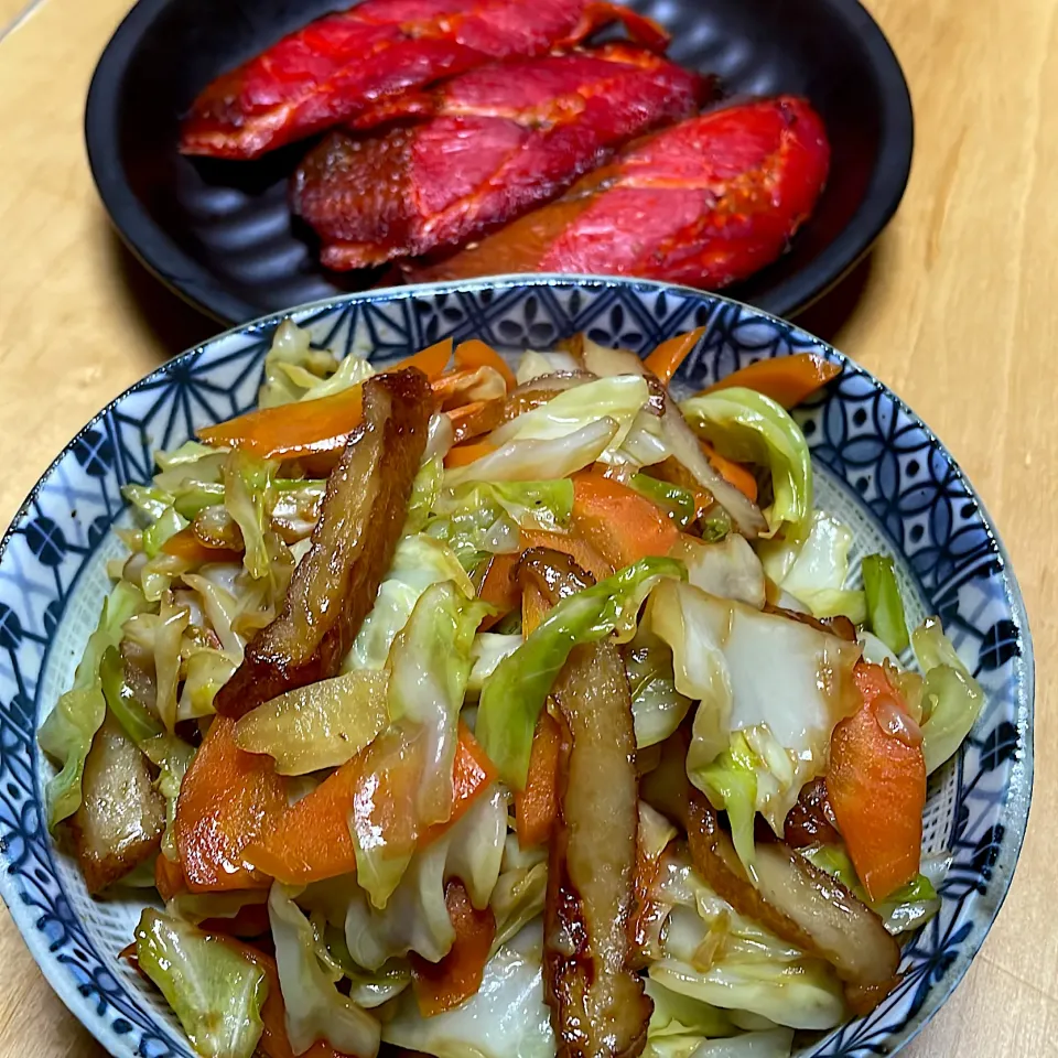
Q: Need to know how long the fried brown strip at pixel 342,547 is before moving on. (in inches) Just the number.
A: 2.7
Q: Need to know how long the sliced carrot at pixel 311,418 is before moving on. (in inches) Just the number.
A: 2.0
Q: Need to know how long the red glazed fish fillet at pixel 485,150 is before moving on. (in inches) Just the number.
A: 4.4
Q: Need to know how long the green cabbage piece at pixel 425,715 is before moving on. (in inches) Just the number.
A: 2.1
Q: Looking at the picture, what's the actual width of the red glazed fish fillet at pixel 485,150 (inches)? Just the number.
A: 1.5
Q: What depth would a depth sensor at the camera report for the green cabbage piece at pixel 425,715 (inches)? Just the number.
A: 10.8
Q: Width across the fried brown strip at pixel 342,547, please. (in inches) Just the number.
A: 0.6
